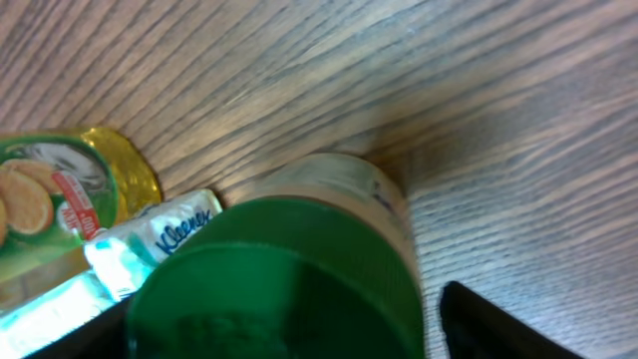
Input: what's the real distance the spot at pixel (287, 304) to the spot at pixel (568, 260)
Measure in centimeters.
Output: 12.6
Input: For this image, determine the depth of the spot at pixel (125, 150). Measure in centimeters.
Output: 15.2
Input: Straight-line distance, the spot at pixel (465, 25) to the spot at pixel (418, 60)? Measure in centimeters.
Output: 1.9
